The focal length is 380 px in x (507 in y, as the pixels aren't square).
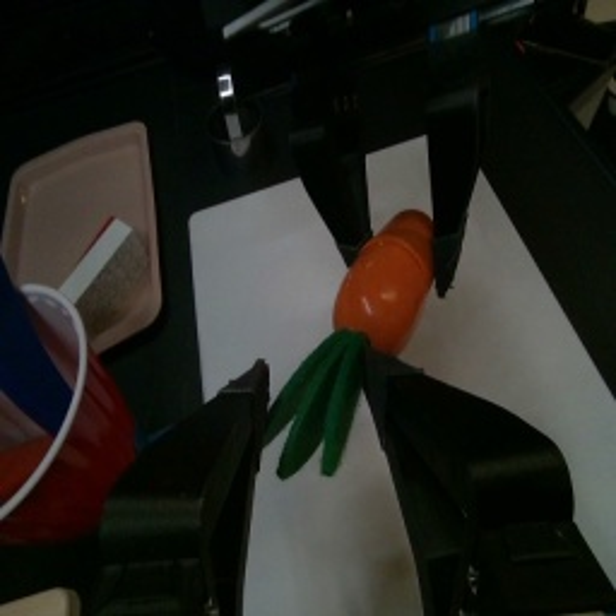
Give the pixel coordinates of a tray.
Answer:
[97, 217]

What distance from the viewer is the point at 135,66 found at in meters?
0.473

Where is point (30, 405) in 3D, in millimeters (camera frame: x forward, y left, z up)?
(192, 143, -36)

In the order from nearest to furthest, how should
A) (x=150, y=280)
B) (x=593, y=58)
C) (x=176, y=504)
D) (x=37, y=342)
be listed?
1. (x=176, y=504)
2. (x=37, y=342)
3. (x=150, y=280)
4. (x=593, y=58)

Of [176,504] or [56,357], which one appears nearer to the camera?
[176,504]

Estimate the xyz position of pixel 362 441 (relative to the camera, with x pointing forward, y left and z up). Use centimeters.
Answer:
(25.8, -3.7, -6.7)

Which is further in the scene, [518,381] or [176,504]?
[518,381]

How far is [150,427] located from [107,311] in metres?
0.086

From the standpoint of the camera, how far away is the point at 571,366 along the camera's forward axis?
266 mm

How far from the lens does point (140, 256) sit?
323 millimetres

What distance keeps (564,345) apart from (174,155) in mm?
380

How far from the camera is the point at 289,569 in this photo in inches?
9.09

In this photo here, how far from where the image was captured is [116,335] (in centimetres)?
30.0

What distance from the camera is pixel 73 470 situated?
17.5cm

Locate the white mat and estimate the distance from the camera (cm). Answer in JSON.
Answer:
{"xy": [251, 289], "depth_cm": 31.6}

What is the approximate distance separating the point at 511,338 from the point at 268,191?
229 mm

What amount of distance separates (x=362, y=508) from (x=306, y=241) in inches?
6.73

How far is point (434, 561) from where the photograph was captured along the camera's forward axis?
0.327 ft

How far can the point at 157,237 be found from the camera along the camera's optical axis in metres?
0.342
